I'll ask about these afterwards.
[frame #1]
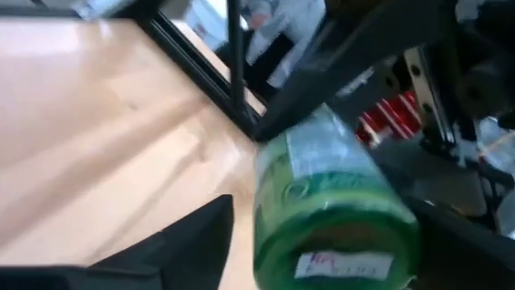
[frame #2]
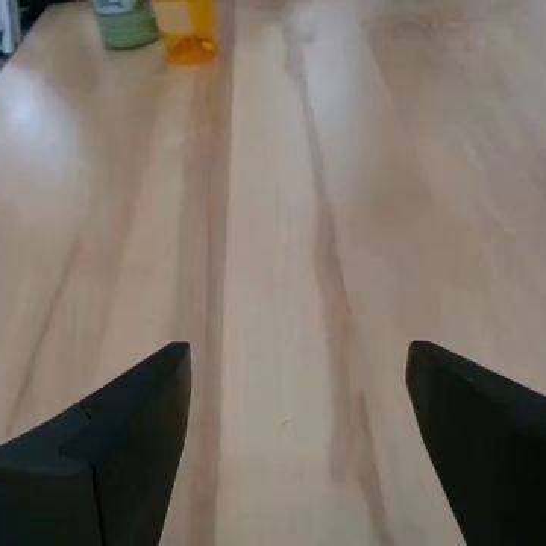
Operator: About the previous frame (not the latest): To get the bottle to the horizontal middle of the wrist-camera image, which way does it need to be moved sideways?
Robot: Left.
